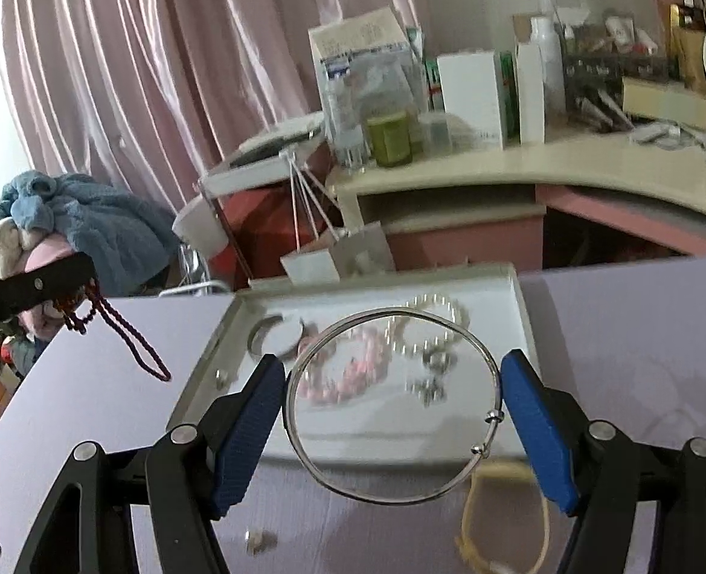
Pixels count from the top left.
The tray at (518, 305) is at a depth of 12 inches.
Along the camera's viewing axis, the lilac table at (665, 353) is 9 inches out.
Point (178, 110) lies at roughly 35 inches from the camera.
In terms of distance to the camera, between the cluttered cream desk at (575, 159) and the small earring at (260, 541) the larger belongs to the cluttered cream desk.
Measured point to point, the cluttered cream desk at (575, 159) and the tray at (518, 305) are 16 inches apart.
